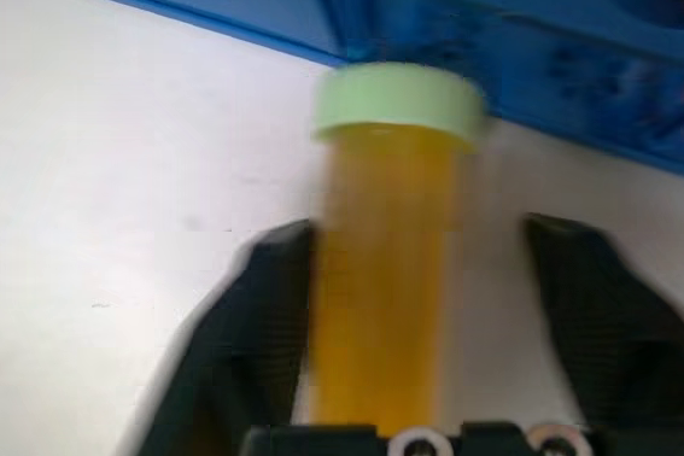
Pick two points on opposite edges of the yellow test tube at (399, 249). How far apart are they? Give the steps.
Real size ≈ 2.6 cm
Opposite edges: (320, 237), (448, 257)
Apparent size = √((448 - 320)² + (257 - 237)²) = 130 px
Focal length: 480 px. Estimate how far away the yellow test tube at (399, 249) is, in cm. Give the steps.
Distance from the camera = focal length × real size / apparent size = 480 × 2.6 / 130 = 9.6 cm
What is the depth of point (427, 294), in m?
0.092
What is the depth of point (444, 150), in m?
0.093
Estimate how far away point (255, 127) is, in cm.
12.4
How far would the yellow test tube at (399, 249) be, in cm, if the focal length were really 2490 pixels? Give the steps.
Distance from the camera = focal length × real size / apparent size = 2490 × 2.6 / 130 = 49.8 cm
